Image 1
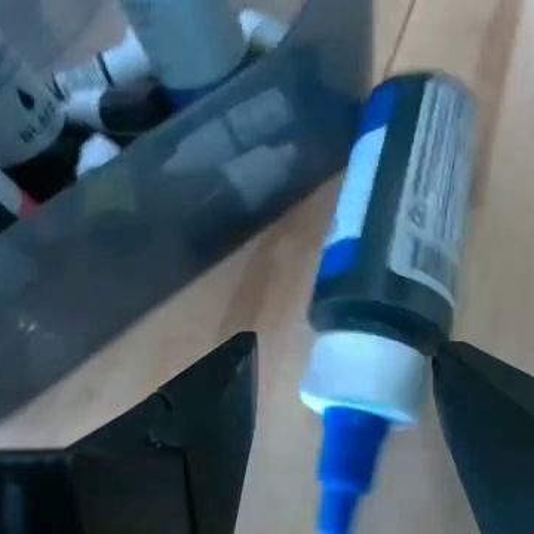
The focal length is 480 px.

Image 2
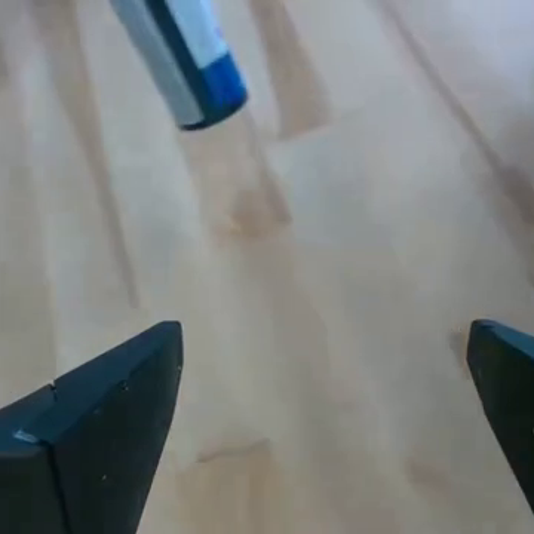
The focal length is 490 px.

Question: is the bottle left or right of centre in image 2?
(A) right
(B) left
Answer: B

